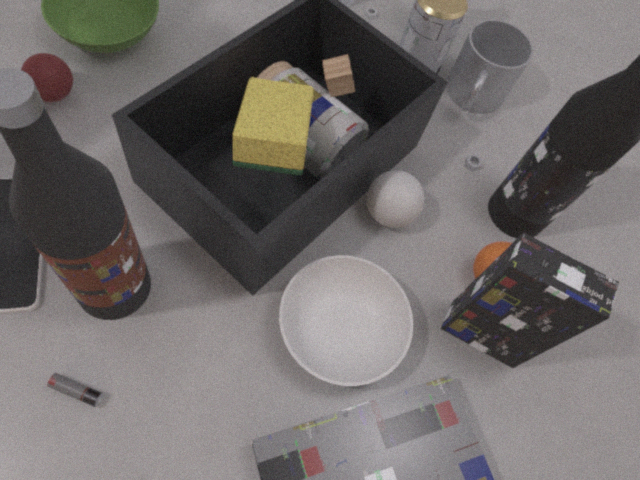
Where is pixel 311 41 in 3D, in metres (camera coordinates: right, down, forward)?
(-0.011, -0.261, 0.706)

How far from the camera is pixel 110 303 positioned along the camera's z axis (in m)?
0.513

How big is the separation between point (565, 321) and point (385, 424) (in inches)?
7.49

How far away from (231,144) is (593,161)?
405 millimetres

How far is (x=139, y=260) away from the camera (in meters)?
0.508

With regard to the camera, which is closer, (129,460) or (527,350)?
(129,460)

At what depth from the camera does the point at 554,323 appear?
0.479m

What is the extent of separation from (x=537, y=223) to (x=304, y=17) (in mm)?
372

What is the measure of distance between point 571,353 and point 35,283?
1.919ft

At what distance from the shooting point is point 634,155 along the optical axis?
0.755 meters

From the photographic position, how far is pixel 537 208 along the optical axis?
0.604 meters

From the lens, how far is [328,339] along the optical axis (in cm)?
57.1

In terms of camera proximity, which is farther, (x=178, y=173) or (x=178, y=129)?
(x=178, y=129)

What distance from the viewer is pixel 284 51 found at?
0.671m

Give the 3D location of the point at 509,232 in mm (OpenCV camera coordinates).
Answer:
(233, -9, 660)

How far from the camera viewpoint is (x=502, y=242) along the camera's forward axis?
60.2 cm

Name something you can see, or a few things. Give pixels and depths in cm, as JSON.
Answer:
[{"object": "mug", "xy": [484, 73], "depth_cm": 67.8}]

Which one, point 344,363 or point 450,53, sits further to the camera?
point 450,53
